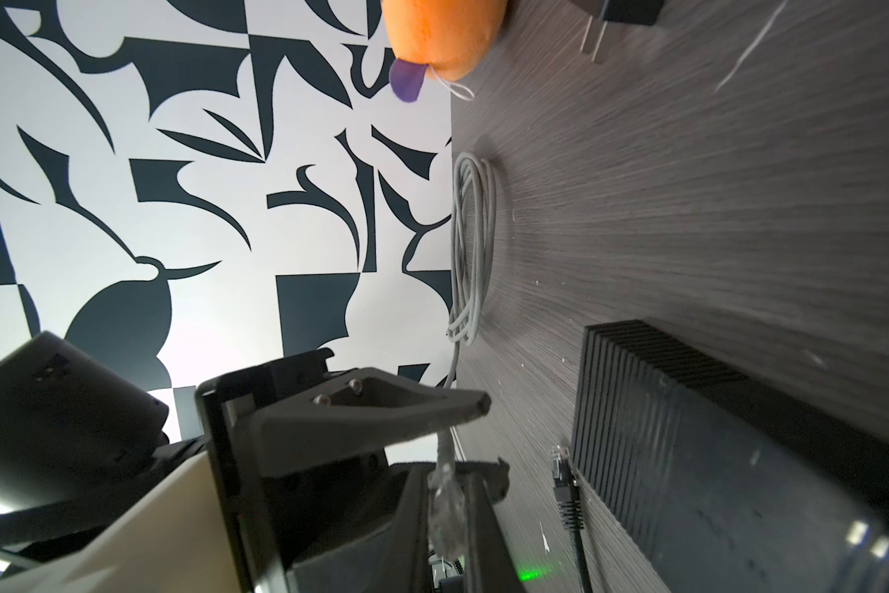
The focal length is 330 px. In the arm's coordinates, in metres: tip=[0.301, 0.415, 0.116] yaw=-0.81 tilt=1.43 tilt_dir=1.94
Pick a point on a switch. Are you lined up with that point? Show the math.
Switch: pixel (719, 462)
Where the gripper would land if lowered vertically: (450, 489)
Gap right in the picture ≈ 0.017 m
Gap up in the picture ≈ 0.010 m
Picture right, in the arm's axes = (cos(yaw), sin(yaw)) = (cos(-0.81), sin(-0.81)) = (0.689, -0.724)
Picture up, in the arm's axes = (-sin(yaw), cos(yaw)) = (0.724, 0.689)
Move = gap right × picture right + gap up × picture up = 0.017 × (0.689, -0.724) + 0.010 × (0.724, 0.689) = (0.019, -0.005) m
New position = tip + move = (0.301, 0.415) + (0.019, -0.005) = (0.320, 0.410) m
Length of the move = √(0.019² + (-0.005)²) = 0.01965 m
Lined up (within 0.02 m)? 0.01965 < 0.02, so yes
